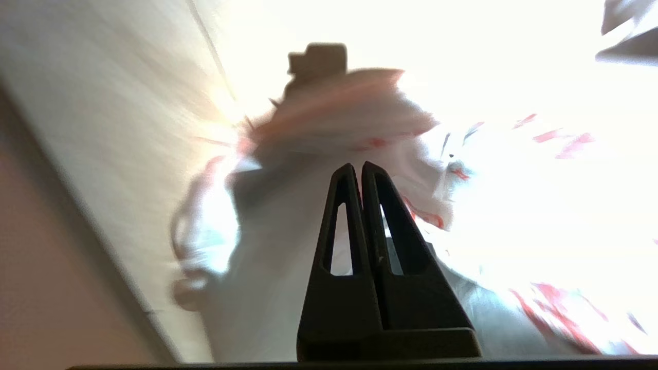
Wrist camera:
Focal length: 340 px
depth margin the surface at <159, 228> over the surface at <183, 72>:
8 cm
the surface at <656, 148> range from camera:
41 cm
the surface at <128, 86> distance from viewpoint:
45 cm
the surface at <141, 190> observed depth:
50 cm
sensor-to-surface at <165, 165> distance:
48 cm
point-to-point distance the surface at <141, 190>–the surface at <656, 148>:
70 cm
the surface at <83, 39> depth (from camera):
45 cm
